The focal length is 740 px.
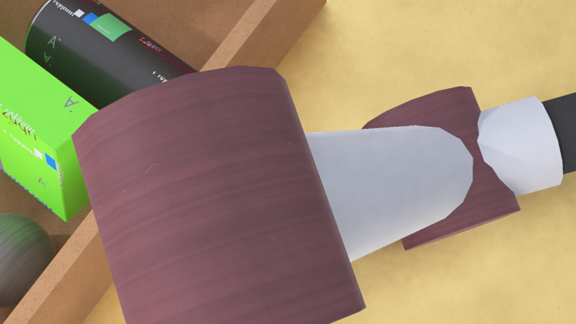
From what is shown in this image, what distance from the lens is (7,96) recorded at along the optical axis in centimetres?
45.8

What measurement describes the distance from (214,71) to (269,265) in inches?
2.44

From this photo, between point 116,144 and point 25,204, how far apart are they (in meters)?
0.368

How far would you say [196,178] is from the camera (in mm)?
219

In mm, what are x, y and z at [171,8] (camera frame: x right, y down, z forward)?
(-93, -122, 591)

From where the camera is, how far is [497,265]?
21.72 inches

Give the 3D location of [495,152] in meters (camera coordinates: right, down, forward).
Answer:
(0.126, -0.006, 0.452)

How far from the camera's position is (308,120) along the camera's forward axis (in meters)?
0.575

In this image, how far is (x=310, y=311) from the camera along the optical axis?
0.710ft

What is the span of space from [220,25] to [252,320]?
0.409 metres

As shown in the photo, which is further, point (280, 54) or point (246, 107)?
point (280, 54)

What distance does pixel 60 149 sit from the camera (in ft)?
1.468

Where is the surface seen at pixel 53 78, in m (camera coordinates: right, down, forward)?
(-0.150, -0.053, 0.472)

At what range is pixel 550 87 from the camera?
0.577 m

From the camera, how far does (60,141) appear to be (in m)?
0.446

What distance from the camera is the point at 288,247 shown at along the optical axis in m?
0.220

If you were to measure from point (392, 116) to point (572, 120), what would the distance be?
0.109 metres

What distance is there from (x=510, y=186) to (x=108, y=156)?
30.3 centimetres

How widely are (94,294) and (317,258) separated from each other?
339 mm
